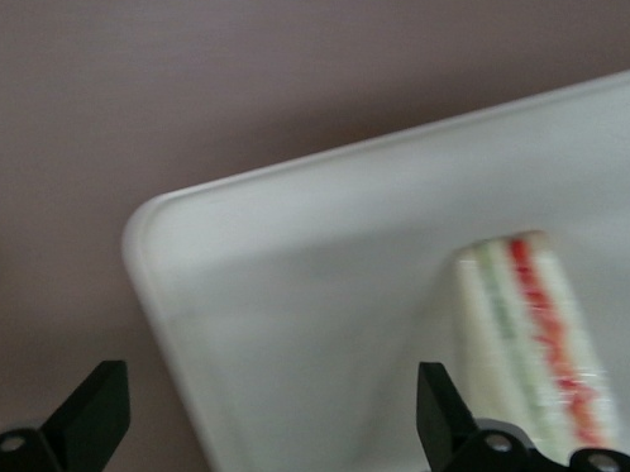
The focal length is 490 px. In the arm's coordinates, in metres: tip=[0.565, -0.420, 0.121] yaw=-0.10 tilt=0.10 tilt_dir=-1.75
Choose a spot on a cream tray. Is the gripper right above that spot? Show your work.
Cream tray: at (310, 267)
Where the gripper would land: (292, 246)
Gap right in the picture ≈ 0.010 m
Gap up in the picture ≈ -0.013 m
Picture right, in the arm's axes = (cos(yaw), sin(yaw)) = (cos(-0.10), sin(-0.10)) = (0.995, -0.100)
Picture up, in the arm's axes = (-sin(yaw), cos(yaw)) = (0.100, 0.995)
Move = gap right · picture right + gap up · picture up = 0.010 · (0.995, -0.100) + (-0.013) · (0.100, 0.995) = (0.009, -0.014) m
New position = tip + move = (0.565, -0.420) + (0.009, -0.014) = (0.574, -0.434) m
Length of the move = √(0.009² + (-0.014)²) = 0.017 m
Lined up (within 0.02 m)? 0.017 < 0.02, so yes
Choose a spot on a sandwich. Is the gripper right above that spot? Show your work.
Sandwich: at (537, 343)
Where the gripper would land: (292, 246)
Gap right in the picture ≈ 0.114 m
Gap up in the picture ≈ -0.026 m
Picture right, in the arm's axes = (cos(yaw), sin(yaw)) = (cos(-0.10), sin(-0.10)) = (0.995, -0.100)
Picture up, in the arm's axes = (-sin(yaw), cos(yaw)) = (0.100, 0.995)
Move = gap right · picture right + gap up · picture up = 0.114 · (0.995, -0.100) + (-0.026) · (0.100, 0.995) = (0.111, -0.037) m
New position = tip + move = (0.565, -0.420) + (0.111, -0.037) = (0.676, -0.457) m
Length of the move = √(0.111² + (-0.037)²) = 0.117 m
Lined up (within 0.02 m)? 0.117 ≥ 0.02, so no
